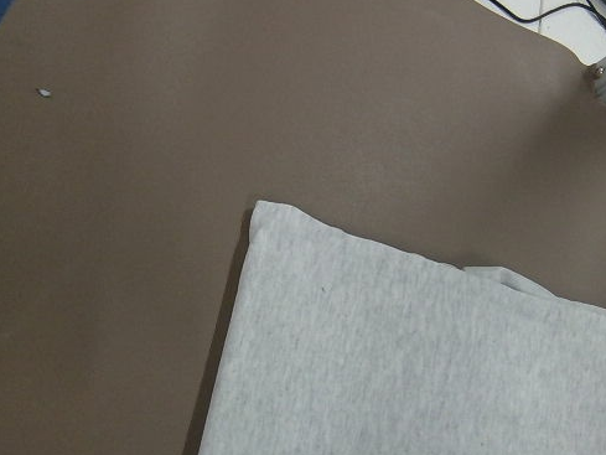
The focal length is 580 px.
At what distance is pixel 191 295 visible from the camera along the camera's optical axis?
0.874ft

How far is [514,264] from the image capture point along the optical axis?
352 mm

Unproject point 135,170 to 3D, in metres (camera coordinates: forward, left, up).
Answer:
(0.276, 0.079, 0.027)

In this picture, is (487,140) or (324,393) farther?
(487,140)

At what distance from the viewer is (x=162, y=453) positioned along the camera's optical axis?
0.24m

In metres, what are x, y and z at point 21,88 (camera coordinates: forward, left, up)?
(0.267, 0.129, 0.063)

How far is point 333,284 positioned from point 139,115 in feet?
0.42

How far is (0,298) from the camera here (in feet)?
0.77

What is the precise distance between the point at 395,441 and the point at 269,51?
221 mm

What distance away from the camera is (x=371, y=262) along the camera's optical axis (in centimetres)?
30.4

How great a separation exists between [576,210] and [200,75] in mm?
263

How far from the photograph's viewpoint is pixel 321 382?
0.895 ft

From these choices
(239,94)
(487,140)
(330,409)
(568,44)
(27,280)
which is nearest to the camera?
(27,280)

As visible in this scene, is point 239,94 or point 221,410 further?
point 239,94

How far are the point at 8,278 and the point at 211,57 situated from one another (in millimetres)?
153

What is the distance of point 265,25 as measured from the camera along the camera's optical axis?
33.6 centimetres

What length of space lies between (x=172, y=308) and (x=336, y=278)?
8.3 centimetres

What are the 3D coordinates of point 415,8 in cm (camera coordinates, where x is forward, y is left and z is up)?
(39.3, -7.6, 14.8)

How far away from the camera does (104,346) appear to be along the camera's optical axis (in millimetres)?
244

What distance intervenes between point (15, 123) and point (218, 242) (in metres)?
0.10

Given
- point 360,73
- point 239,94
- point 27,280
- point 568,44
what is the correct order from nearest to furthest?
point 27,280 < point 239,94 < point 360,73 < point 568,44

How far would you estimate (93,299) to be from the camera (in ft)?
0.81

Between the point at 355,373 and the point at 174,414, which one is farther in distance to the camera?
the point at 355,373
